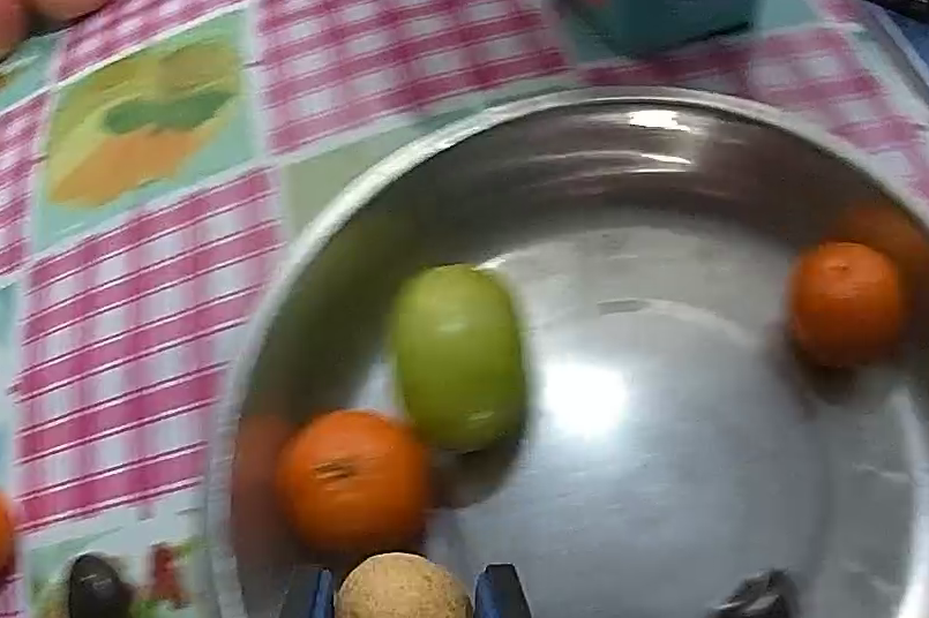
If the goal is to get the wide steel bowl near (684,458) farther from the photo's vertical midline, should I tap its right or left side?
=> left
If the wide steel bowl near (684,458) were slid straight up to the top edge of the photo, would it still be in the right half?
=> yes
